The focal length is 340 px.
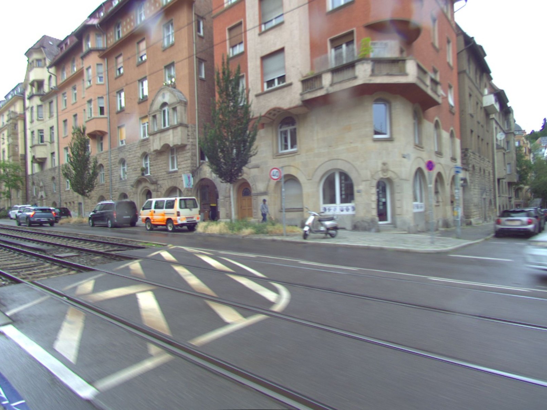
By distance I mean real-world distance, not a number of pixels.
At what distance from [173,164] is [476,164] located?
27973mm

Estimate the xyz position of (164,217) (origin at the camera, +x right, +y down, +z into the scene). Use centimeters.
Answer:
(-634, 68, 1953)

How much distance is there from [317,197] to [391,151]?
4.36m

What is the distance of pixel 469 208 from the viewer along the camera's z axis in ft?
98.3

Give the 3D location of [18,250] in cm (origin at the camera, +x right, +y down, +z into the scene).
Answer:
(-914, 158, 1192)

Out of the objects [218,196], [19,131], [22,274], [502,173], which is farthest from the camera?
[19,131]

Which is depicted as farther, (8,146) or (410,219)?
(8,146)

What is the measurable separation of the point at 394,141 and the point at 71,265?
14.5 m

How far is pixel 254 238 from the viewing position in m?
15.1

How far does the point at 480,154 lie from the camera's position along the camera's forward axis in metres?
34.5

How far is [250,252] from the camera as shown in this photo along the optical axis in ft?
33.2

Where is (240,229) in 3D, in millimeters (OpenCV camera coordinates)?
(-1561, 1124, 16130)

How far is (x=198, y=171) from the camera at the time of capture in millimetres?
24774

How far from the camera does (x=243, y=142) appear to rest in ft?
55.5

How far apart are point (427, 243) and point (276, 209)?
10567 mm

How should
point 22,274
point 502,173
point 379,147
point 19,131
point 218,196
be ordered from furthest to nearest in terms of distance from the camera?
point 19,131
point 502,173
point 218,196
point 379,147
point 22,274

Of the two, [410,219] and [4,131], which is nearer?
[410,219]

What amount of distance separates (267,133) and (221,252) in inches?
469

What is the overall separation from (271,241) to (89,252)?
6580mm

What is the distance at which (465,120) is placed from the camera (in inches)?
1183

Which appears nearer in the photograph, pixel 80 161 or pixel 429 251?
pixel 429 251

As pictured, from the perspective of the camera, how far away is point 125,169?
1269 inches

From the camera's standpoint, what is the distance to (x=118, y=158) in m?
32.3
